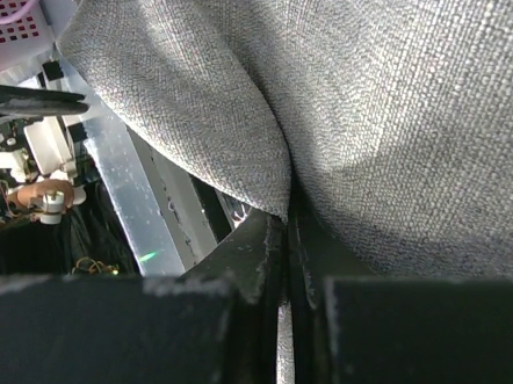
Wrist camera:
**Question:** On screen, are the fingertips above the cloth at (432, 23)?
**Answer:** No.

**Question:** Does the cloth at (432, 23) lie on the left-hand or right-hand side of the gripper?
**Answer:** Looks like right.

